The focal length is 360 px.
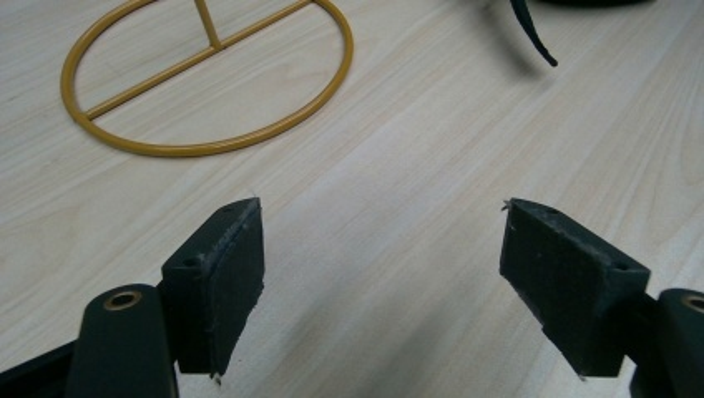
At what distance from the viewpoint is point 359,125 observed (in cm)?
17.6

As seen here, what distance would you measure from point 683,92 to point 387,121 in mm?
153

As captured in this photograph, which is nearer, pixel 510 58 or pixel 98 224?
pixel 98 224

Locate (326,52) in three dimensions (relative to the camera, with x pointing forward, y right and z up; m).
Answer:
(0.206, -0.015, 0.084)

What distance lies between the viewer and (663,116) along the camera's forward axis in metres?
0.174

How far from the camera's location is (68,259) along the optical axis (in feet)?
0.465

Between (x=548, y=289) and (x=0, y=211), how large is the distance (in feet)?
0.687

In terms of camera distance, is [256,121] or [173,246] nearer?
[173,246]

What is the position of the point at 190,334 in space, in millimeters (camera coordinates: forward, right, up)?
(69, -31, -26)

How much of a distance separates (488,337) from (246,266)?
0.286ft

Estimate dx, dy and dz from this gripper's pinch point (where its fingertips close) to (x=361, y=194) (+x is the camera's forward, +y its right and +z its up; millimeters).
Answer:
(42, -6, 9)

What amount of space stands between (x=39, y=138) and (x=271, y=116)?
11.4 centimetres

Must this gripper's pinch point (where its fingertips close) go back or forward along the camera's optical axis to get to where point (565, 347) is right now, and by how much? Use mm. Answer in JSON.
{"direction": "back", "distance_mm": 37}

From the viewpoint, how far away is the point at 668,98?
0.594 ft

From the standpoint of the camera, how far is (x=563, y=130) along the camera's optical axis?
172mm

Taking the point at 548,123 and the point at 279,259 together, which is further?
the point at 548,123

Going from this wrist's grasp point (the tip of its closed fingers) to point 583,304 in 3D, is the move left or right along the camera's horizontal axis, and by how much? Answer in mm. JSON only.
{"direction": "right", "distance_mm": 37}

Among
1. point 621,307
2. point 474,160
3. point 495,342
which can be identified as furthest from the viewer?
point 474,160

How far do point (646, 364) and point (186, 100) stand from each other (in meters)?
0.203

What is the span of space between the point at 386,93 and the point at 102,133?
0.462 feet

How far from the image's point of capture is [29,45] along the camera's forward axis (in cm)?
21.6

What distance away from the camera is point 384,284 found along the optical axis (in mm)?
134

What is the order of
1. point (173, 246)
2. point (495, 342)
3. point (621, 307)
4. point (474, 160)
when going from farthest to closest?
point (474, 160) → point (173, 246) → point (495, 342) → point (621, 307)

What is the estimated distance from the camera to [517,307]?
0.129 metres

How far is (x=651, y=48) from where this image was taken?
0.661ft

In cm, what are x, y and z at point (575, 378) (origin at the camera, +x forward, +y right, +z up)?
(11.6, 7.3, -5.9)

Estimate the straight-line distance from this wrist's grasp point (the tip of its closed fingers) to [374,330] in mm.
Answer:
40
